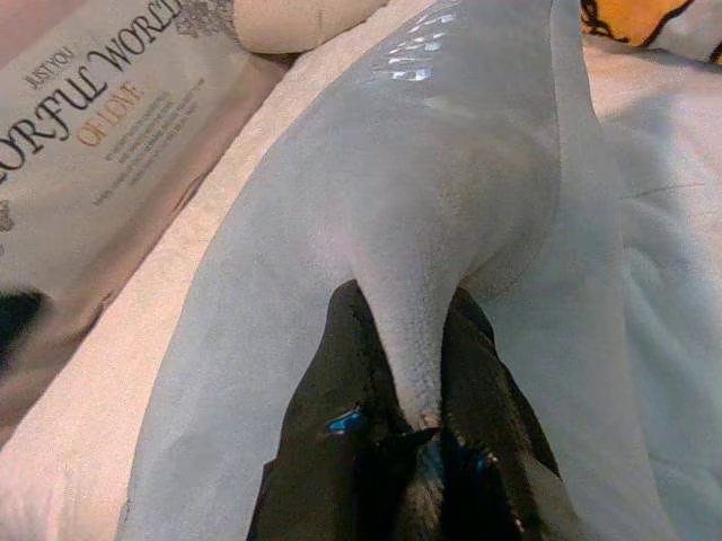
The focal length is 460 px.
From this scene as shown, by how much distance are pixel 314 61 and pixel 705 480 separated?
1081 millimetres

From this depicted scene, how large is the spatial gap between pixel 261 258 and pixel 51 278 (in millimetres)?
834

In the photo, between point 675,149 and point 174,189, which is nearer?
point 675,149

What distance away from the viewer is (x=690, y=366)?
0.209 metres

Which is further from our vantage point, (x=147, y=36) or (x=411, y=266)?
(x=147, y=36)

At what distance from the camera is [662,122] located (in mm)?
312

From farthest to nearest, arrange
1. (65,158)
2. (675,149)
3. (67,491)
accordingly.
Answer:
(65,158), (67,491), (675,149)

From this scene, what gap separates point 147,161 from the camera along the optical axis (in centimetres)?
94.6

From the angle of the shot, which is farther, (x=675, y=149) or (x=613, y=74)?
(x=613, y=74)

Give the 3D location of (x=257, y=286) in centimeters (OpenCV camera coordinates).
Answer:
(-2.8, 0.6, 13.0)

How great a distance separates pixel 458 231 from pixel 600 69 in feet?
1.287

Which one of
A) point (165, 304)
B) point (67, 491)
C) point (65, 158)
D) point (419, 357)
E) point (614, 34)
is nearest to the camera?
point (419, 357)

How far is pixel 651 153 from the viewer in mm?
300

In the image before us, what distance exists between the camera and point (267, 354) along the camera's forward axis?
116mm

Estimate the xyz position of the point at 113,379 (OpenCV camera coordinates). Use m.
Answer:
(-0.317, 0.148, 0.596)

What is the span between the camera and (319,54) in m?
1.090

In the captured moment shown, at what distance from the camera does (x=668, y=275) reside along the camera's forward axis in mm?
241

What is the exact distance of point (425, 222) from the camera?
82 millimetres

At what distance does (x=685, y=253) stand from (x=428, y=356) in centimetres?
24.4

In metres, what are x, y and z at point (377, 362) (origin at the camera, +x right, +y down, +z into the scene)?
(0.003, 0.014, 0.065)

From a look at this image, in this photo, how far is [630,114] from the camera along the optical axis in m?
0.335

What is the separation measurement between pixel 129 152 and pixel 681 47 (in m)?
0.926

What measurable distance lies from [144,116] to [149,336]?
1.872 ft
